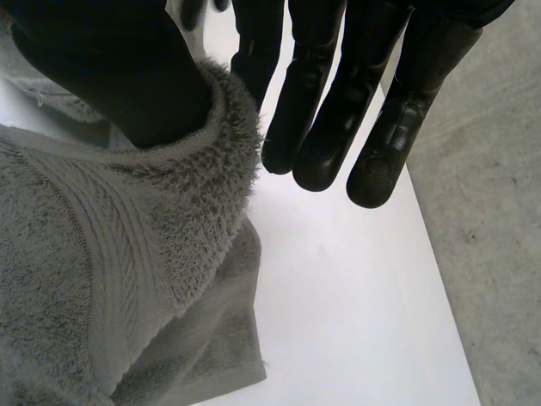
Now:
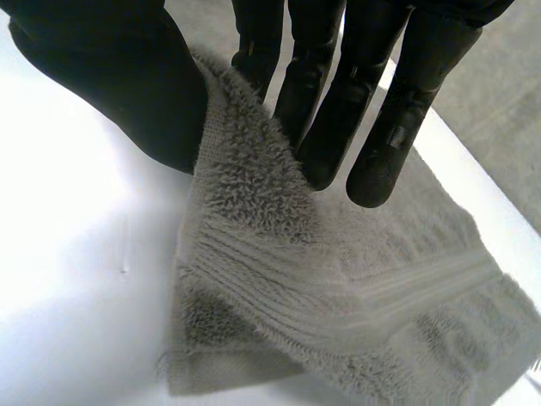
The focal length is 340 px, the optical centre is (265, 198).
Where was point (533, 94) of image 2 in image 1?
[464, 129]
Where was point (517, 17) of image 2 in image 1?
[474, 58]
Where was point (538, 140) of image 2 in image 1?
[455, 168]
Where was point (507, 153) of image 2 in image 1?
[430, 171]
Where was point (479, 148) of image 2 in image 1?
[413, 160]
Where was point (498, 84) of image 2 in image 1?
[443, 111]
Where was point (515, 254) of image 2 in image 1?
[397, 253]
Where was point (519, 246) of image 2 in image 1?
[405, 247]
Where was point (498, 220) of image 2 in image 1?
[398, 224]
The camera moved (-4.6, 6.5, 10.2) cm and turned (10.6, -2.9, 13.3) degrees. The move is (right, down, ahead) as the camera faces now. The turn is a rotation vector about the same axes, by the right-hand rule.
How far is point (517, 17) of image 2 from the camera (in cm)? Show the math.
Match in image 1: (474, 58)
Lens distortion: small
Without the rotation = (474, 58) rotated by (-10.6, 2.9, -13.3) degrees = (453, 80)
Parallax in x = 453 - 517 = -64 px
Pixels from centre = 453 - 265 = 188 px
Depth = (focal length · move right - pixels from centre · move ahead) / parallax = (340 · (-4.6) - 188 · 10.2) / (-64) = (-1564 - 1917.6) / (-64) = -3481.6 / (-64) = 54.4 cm
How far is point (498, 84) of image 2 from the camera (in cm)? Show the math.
Match in image 1: (443, 111)
Lens distortion: small
Without the rotation = (443, 111) rotated by (-10.6, 2.9, -13.3) degrees = (440, 134)
Parallax in x = 440 - 498 = -58 px
Pixels from centre = 440 - 265 = 175 px
Depth = (focal length · move right - pixels from centre · move ahead) / parallax = (340 · (-4.6) - 175 · 10.2) / (-58) = (-1564 - 1785) / (-58) = -3349 / (-58) = 57.7 cm
